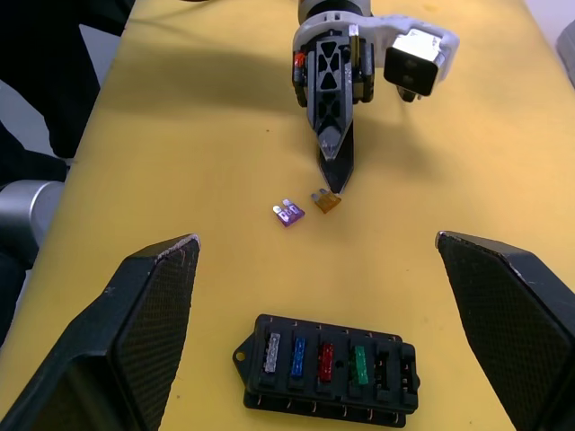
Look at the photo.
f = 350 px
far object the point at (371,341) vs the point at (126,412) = The point at (371,341)
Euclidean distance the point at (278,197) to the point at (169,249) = 18.7 cm
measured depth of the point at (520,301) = 6.7 cm
